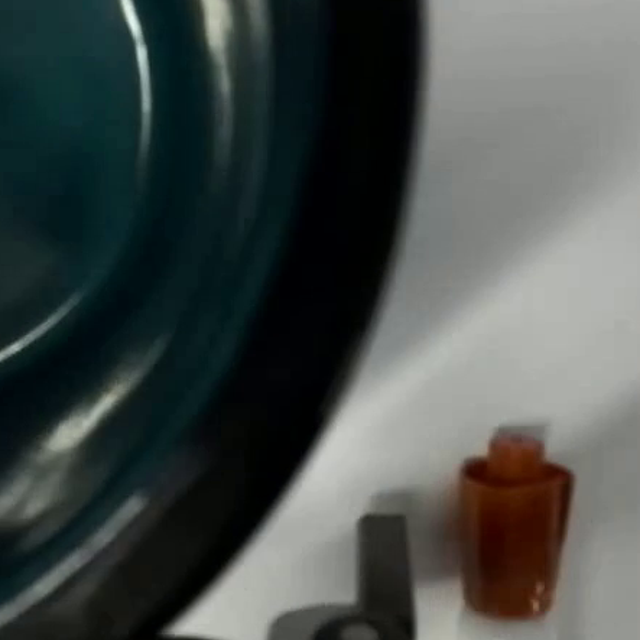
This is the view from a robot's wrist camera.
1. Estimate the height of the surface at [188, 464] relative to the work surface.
89 millimeters
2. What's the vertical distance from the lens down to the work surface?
164 millimeters
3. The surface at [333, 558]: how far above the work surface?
0 millimeters
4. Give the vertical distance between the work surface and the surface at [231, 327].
87 millimeters
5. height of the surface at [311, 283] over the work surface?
90 millimeters
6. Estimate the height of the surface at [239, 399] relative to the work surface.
89 millimeters
